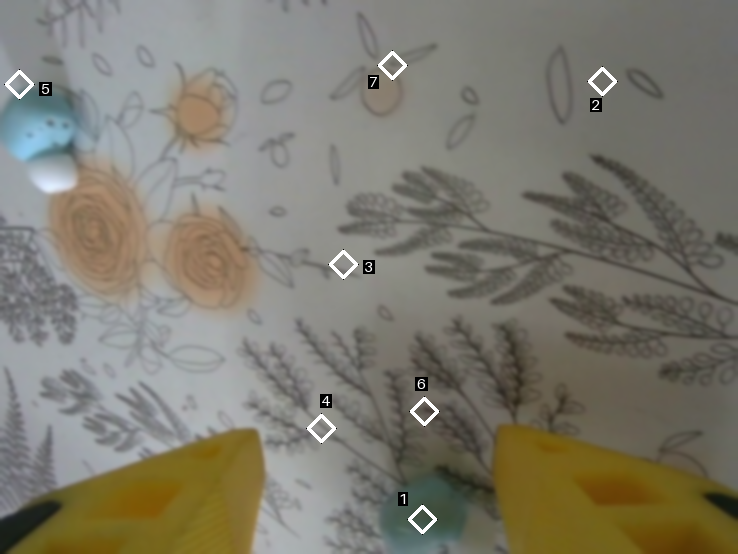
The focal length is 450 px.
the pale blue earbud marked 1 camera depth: 0.102 metres
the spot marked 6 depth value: 0.109 metres
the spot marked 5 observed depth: 0.133 metres
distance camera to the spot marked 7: 0.092 metres
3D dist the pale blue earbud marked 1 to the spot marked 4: 0.035 metres
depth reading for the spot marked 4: 0.122 metres
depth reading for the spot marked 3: 0.108 metres
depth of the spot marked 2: 0.080 metres
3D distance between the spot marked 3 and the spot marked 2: 0.064 metres
